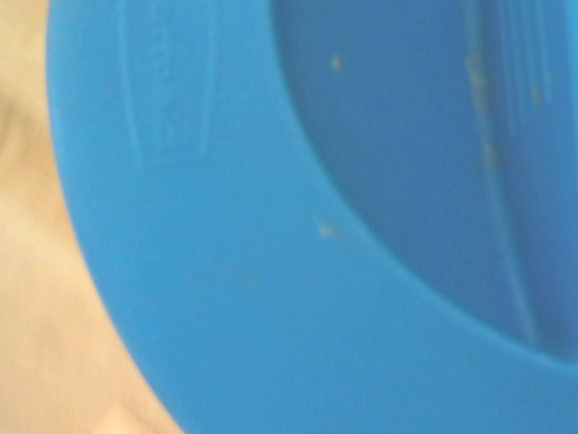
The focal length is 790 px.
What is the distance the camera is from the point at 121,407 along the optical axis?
0.448 meters

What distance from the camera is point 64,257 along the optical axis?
17.90 inches

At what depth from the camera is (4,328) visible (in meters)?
0.455

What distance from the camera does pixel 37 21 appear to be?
481mm

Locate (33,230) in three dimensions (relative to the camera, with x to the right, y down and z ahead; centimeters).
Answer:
(-14.6, 0.8, 45.8)

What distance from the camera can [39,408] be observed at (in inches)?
17.67

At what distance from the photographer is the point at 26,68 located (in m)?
0.474

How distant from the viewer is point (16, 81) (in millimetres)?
473

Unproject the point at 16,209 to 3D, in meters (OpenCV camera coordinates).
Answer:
(-0.157, -0.004, 0.460)

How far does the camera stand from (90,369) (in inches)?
17.74

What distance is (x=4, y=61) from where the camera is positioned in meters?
0.475
